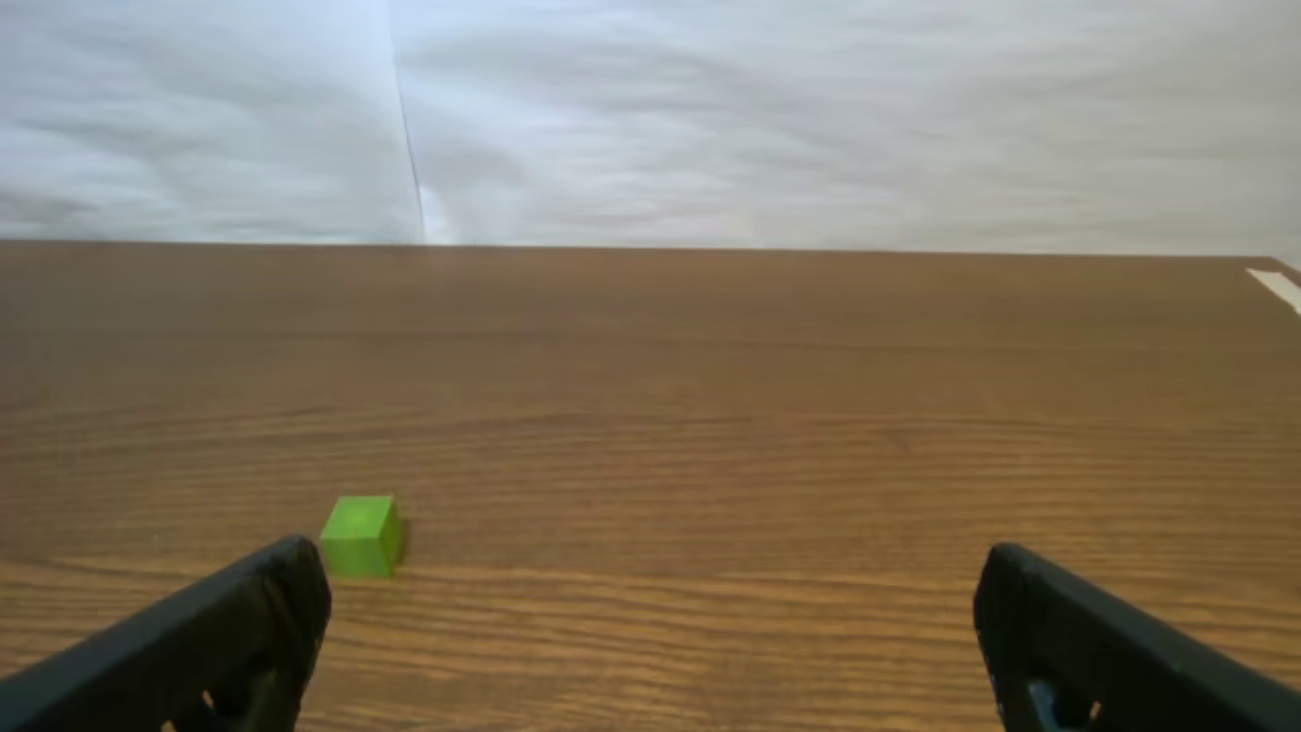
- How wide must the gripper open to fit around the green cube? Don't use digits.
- three centimetres
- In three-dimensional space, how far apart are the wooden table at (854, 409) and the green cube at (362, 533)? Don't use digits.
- twenty-nine centimetres
